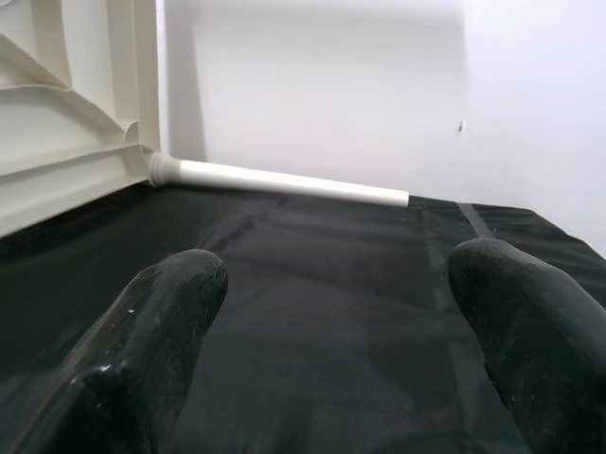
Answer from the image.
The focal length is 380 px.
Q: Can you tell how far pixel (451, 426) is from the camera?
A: 19.3 centimeters
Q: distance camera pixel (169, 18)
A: 57.1 centimeters
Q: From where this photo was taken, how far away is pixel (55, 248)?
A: 37.0 centimeters
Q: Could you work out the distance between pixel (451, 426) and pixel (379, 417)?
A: 3.6 centimeters
